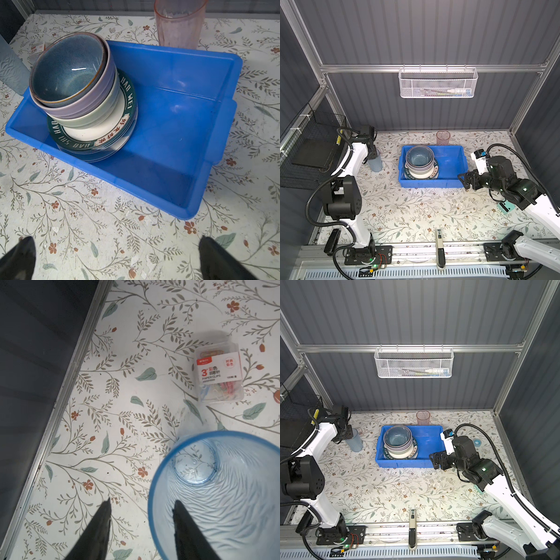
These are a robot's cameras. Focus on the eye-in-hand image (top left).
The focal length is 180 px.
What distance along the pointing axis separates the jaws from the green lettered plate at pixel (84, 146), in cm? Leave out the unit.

24.3

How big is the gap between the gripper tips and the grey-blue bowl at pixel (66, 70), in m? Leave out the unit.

0.341

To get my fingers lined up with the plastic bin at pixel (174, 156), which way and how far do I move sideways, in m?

right 0.108

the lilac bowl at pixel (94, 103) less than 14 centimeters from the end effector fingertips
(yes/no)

No

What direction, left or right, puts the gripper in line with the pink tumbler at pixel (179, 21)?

right

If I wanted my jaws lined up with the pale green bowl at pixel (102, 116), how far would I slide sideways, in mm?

left 25

